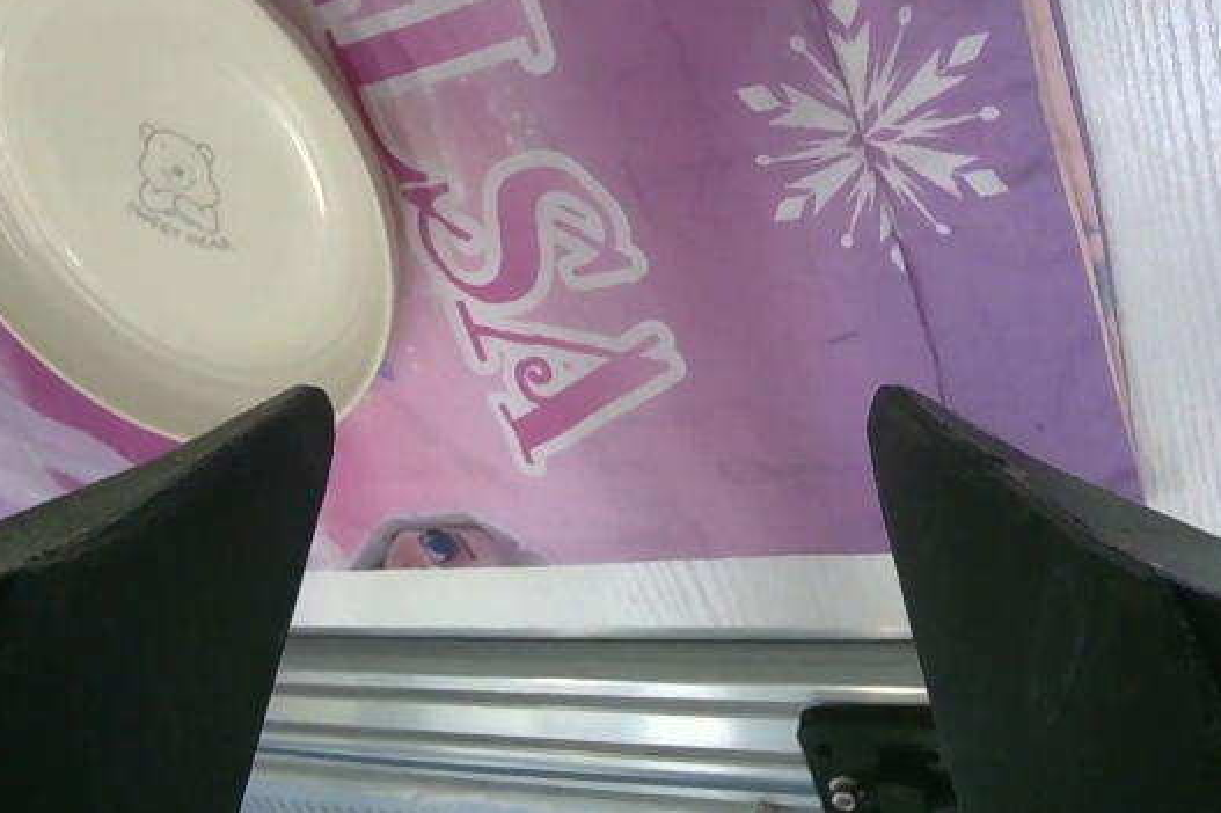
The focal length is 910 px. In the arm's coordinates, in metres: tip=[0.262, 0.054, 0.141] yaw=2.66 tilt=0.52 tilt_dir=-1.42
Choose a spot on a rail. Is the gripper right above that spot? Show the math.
Rail: at (575, 707)
Where the gripper would land: (744, 161)
Offset right in the image ≈ -0.058 m
Offset up in the image ≈ -0.269 m
Image right, in the arm's axes = (cos(yaw), sin(yaw)) = (cos(2.66), sin(2.66)) = (-0.886, 0.463)
Image up, in the arm's axes = (-sin(yaw), cos(yaw)) = (-0.463, -0.886)
Move = offset right * image right + offset up * image up = -0.058 * (-0.886, 0.463) + (-0.269) * (-0.463, -0.886) = (0.176, 0.211) m
Goal = tip + move = (0.262, 0.054) + (0.176, 0.211) = (0.438, 0.265) m
Distance to move = sqrt(0.176^2 + 0.211^2) = 0.275 m
Lined up (within 0.02 m)? 0.275 >= 0.02, so no
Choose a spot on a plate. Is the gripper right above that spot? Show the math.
Plate: at (147, 174)
Where the gripper would land: (744, 161)
Offset right in the image ≈ -0.214 m
Offset up in the image ≈ -0.031 m
Image right, in the arm's axes = (cos(yaw), sin(yaw)) = (cos(2.66), sin(2.66)) = (-0.886, 0.463)
Image up, in the arm's axes = (-sin(yaw), cos(yaw)) = (-0.463, -0.886)
Move = offset right * image right + offset up * image up = -0.214 * (-0.886, 0.463) + (-0.031) * (-0.463, -0.886) = (0.204, -0.072) m
Goal = tip + move = (0.262, 0.054) + (0.204, -0.072) = (0.466, -0.018) m
Distance to move = sqrt(0.204^2 + (-0.072)^2) = 0.216 m
Lined up (within 0.02 m)? 0.216 >= 0.02, so no
